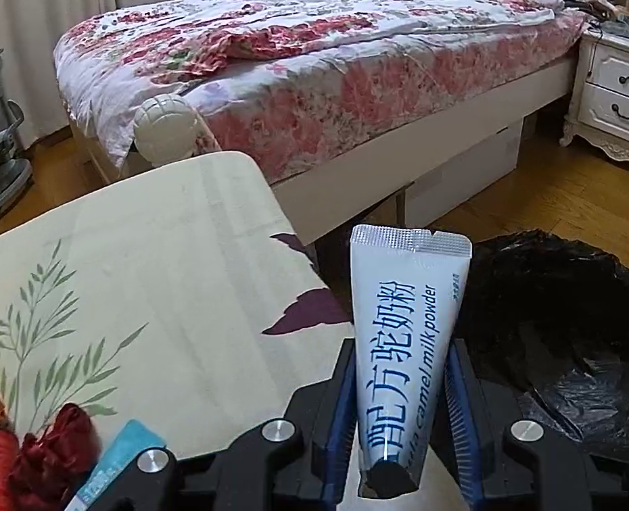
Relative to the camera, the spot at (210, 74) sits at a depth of 24.3 inches.
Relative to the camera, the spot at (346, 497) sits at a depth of 5.7 inches.
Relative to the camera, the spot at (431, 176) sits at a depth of 43.9 inches.
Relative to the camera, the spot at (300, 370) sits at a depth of 7.6 inches.
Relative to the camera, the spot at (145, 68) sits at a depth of 23.8 inches.
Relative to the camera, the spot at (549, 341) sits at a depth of 13.6 inches.
